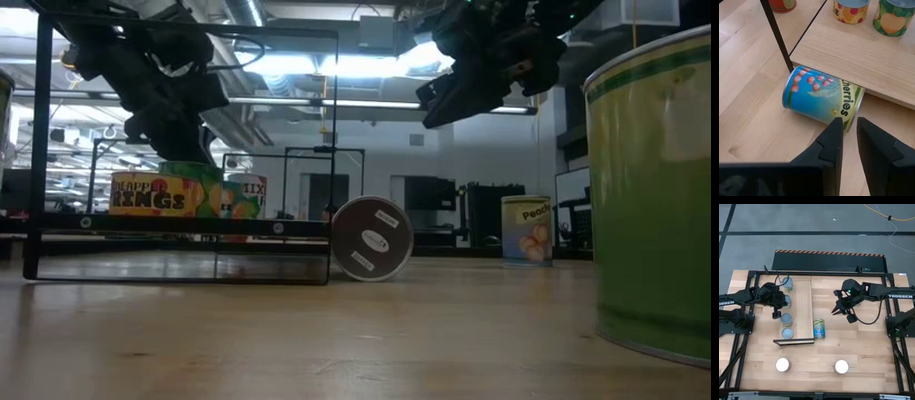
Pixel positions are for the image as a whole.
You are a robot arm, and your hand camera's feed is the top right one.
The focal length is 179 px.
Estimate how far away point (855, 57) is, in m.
0.283
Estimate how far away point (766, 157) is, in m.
0.246
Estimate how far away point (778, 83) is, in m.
0.302
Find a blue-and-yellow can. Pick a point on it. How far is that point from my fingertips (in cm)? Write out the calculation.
Where the fingertips would meet: pixel (852, 128), depth ≈ 10.9 cm
Blue-and-yellow can: pixel (821, 98), depth ≈ 22.5 cm
Forward = object depth − fingertip depth = 22.5 − 10.9 = 11.6 cm
Right of the fingertips ≈ -2.9 cm
Down from the fingertips ≈ -1.9 cm
Total distance = √(forward² + right² + down²) = √(11.6² + (-2.9)² + (-1.9)²) = 12.1 cm
